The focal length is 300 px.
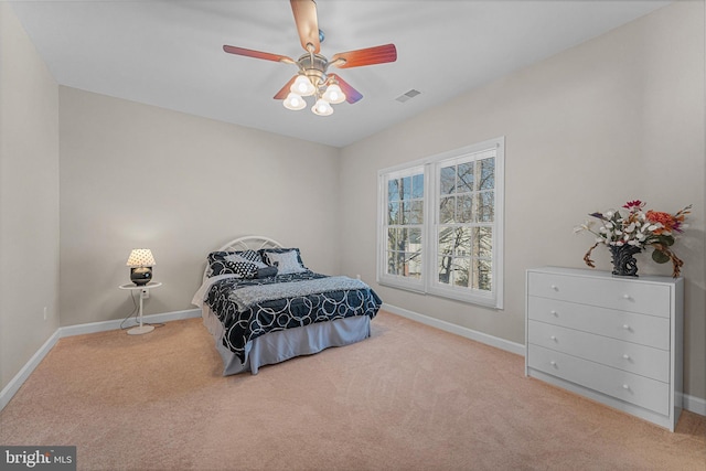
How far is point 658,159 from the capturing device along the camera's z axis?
7.33 feet

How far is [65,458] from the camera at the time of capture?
163 centimetres

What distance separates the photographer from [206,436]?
1813 millimetres

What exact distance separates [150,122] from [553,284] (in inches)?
193

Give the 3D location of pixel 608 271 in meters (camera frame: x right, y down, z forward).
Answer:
(2.04, 0.29, 2.42)

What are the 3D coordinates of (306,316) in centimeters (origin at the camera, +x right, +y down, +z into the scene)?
(-45, 77, 289)

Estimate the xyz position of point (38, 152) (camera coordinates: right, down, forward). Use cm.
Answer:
(-294, -77, 282)

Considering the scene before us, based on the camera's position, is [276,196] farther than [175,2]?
Yes

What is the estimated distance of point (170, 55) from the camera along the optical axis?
9.25 ft

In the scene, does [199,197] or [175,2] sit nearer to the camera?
[175,2]

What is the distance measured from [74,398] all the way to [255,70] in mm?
3143

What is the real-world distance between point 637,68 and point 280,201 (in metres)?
4.45

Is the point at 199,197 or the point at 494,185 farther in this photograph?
the point at 199,197

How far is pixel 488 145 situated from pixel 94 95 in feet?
15.2

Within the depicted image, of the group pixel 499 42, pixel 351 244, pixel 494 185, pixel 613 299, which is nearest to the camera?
pixel 613 299

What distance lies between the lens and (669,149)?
7.17ft

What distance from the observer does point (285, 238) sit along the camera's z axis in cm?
515

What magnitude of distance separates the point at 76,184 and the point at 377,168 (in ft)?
12.8

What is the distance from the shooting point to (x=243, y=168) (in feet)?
15.5

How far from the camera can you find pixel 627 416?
2033mm

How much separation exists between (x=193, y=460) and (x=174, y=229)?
3.27 metres

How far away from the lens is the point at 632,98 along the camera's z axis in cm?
235

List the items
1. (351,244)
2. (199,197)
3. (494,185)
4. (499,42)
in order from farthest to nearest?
(351,244)
(199,197)
(494,185)
(499,42)
